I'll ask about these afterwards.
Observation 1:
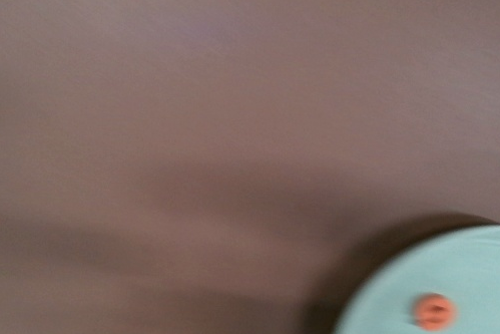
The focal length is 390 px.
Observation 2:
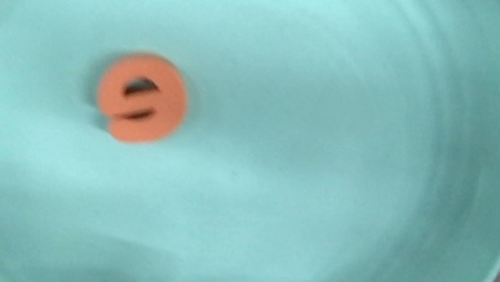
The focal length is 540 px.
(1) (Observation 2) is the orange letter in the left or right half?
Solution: left
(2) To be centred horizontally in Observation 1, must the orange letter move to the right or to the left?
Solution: left
